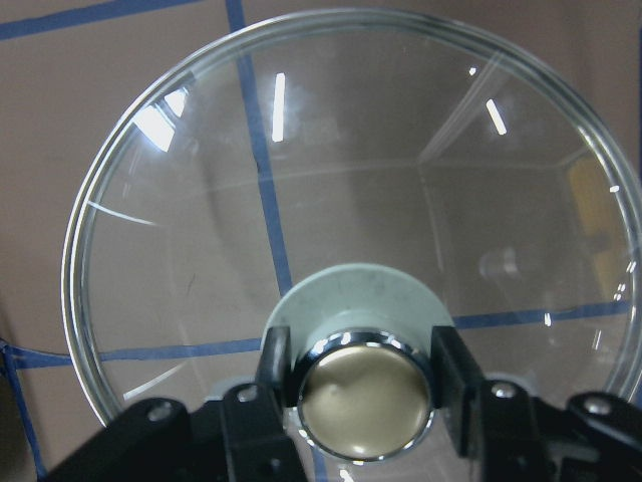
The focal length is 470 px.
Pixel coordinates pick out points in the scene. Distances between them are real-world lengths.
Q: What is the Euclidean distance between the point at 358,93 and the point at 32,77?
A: roughly 9 in
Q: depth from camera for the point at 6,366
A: roughly 15 in
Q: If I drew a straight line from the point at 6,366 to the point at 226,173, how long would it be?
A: roughly 10 in
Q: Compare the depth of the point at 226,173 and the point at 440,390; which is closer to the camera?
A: the point at 440,390
